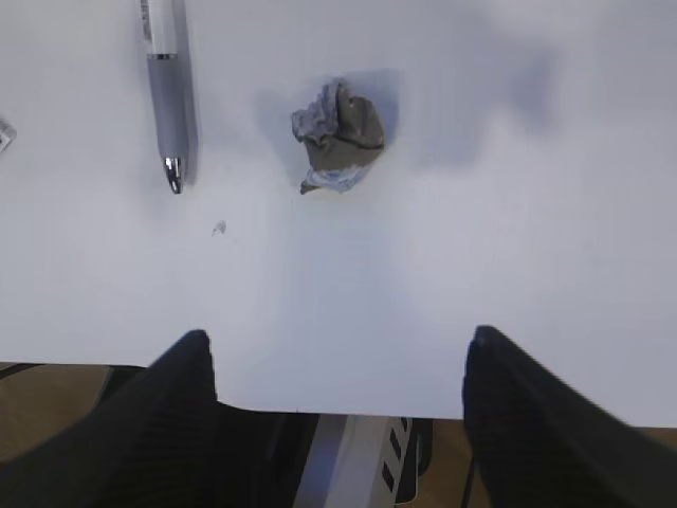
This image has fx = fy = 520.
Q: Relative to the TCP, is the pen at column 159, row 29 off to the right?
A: No
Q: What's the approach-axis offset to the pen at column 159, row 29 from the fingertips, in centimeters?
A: 11.6 cm
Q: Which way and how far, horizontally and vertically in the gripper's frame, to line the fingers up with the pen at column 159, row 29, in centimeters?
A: 6.5 cm left, 6.2 cm up
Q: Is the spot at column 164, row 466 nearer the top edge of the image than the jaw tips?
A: No
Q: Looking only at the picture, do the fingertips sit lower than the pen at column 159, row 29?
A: Yes
